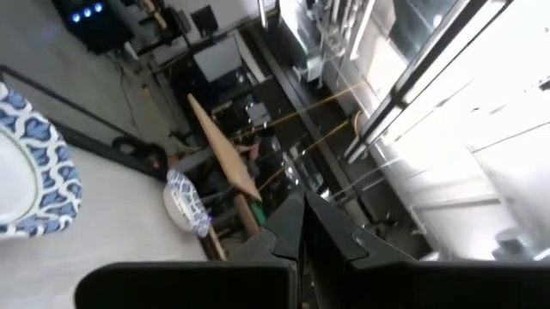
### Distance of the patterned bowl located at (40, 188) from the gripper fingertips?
Around 35.6 cm

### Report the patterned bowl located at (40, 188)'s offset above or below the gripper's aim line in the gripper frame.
8.9 cm down

